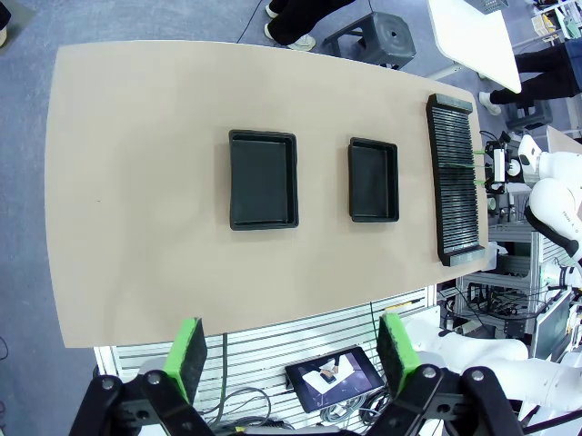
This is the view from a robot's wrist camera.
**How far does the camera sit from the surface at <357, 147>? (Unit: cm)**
Roughly 74.3 centimetres.

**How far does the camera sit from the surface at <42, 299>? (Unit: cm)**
Roughly 114.8 centimetres.

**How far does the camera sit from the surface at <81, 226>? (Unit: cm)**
Roughly 51.2 centimetres.

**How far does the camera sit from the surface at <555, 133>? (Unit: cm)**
Roughly 130.3 centimetres.

